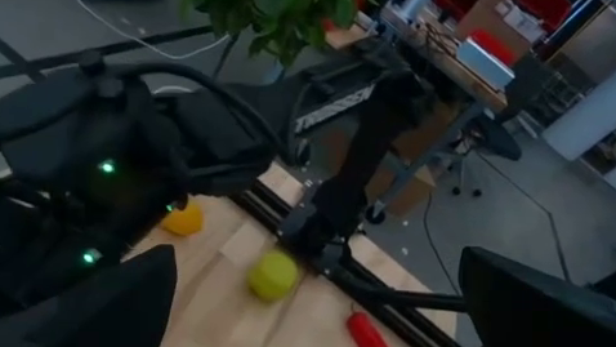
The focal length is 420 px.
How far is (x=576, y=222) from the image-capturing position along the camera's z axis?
16.978 feet

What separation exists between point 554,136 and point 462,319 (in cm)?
560.0

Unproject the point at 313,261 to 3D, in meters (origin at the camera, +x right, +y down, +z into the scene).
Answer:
(0.009, 0.157, 0.743)

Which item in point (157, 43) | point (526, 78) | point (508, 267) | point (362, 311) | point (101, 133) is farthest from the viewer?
point (526, 78)

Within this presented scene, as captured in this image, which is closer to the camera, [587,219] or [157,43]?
[157,43]

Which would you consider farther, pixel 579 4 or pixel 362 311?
pixel 579 4

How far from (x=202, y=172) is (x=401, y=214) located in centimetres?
282.2

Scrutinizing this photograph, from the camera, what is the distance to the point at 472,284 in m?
0.106

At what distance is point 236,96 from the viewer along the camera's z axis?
0.300 m

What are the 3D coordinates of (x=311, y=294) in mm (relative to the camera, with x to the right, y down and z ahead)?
(5, 208, 708)

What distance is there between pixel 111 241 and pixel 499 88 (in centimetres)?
229.2

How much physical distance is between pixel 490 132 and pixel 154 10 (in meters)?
2.908

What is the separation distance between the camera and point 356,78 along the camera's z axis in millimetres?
392

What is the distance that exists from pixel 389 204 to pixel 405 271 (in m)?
2.026

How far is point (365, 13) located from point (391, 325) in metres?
1.980

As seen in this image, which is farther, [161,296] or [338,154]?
[338,154]

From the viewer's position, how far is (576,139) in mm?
5595

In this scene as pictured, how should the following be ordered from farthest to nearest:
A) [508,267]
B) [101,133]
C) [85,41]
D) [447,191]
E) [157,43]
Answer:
1. [447,191]
2. [157,43]
3. [85,41]
4. [101,133]
5. [508,267]

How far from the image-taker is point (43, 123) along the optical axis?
20.1 cm

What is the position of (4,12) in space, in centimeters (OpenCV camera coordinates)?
(-152.5, -80.9, 204.6)

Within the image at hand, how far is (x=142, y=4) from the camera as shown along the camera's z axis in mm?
2885

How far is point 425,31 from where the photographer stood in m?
2.240

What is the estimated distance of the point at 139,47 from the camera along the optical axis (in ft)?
8.203
